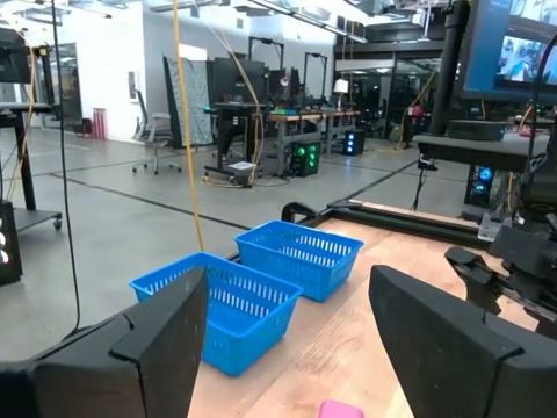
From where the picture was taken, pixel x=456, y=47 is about 1.097 metres away.
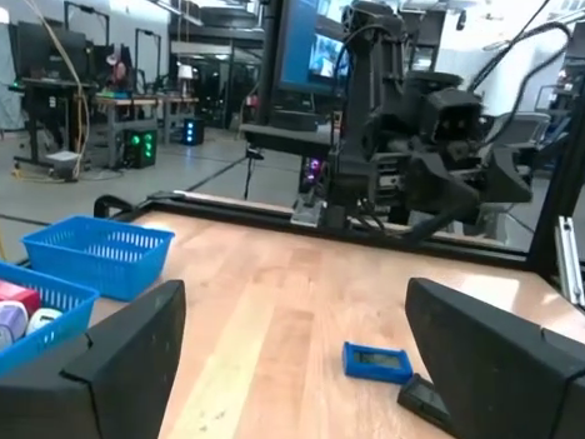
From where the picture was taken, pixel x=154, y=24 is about 4.532 metres away.
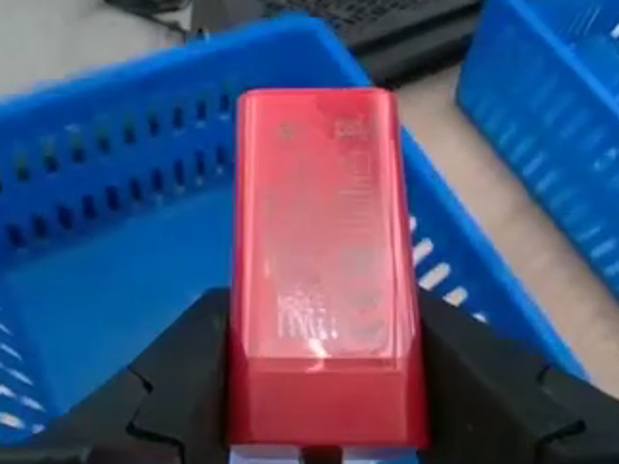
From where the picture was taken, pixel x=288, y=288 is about 0.085 metres away.
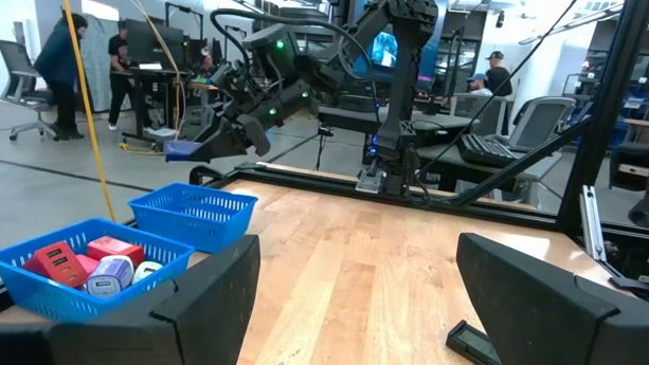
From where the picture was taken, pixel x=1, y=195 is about 2.471 metres away.
